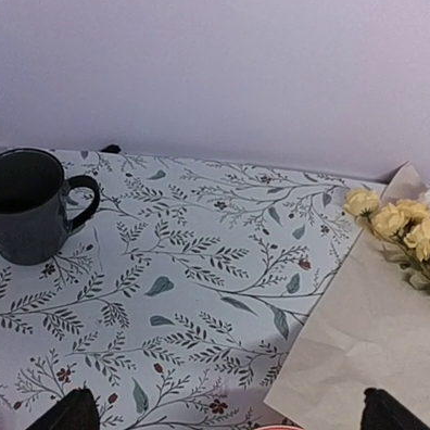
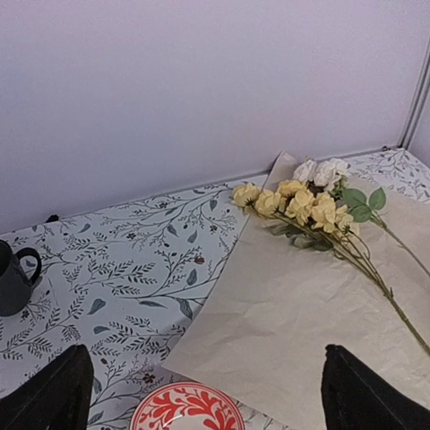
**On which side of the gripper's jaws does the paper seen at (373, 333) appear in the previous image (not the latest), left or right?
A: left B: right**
B

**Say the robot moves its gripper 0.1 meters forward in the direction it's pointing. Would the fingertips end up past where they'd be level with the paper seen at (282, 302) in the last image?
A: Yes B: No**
B

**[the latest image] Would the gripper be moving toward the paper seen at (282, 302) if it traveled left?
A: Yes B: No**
B

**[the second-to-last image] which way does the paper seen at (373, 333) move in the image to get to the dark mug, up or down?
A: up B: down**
A

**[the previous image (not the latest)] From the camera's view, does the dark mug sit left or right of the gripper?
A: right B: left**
B

